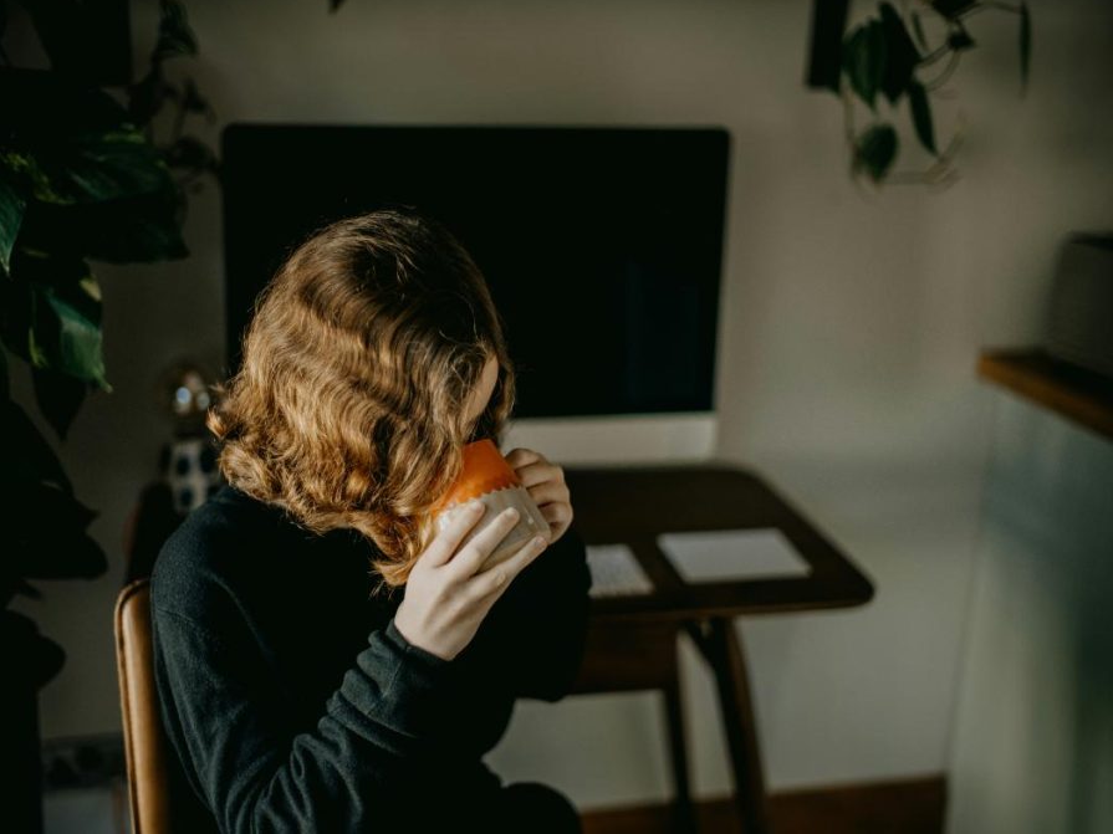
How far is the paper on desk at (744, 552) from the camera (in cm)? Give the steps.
Edge pixels: (669, 558), (799, 552)
True size ≈ 18.1 cm
Size in the image = √((799 − 669)² + (558 − 552)²) = 130 px
Focal length ≈ 1040 px
Distance from the camera = focal length × true size ÷ size in the image = 1040 × 18.1 ÷ 130 = 144.8 cm
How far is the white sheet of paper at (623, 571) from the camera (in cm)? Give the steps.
Edge pixels: (591, 583), (650, 583)
True size ≈ 7.9 cm
Size in the image = 650 − 591 = 59 px
Distance from the camera = focal length × true size ÷ size in the image = 1040 × 7.9 ÷ 59 = 139.3 cm
